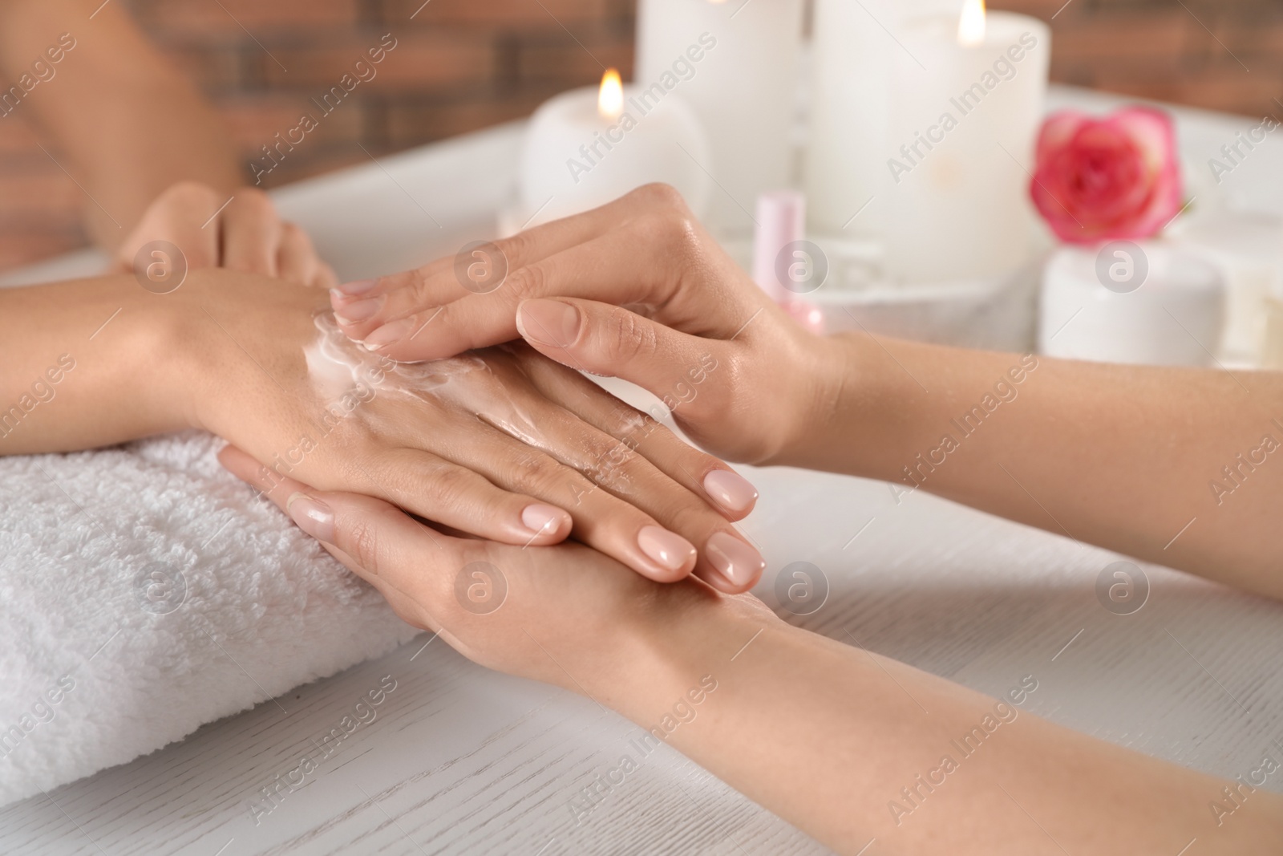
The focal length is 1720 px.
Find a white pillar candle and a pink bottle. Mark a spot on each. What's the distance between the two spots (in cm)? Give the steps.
White pillar candle: at (609, 149), depth ~ 65.5 cm
Pink bottle: at (786, 256), depth ~ 64.2 cm
Difference in the image plane ~ 7.8 cm
Depth difference = 65.5 - 64.2 = 1.3 cm
Total distance = sqrt(difference in the image plane**2 + depth difference**2) = sqrt(7.8**2 + 1.3**2) = 7.9 cm
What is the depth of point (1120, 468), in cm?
51.2
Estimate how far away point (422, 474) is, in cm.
48.1
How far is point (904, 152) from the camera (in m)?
0.68
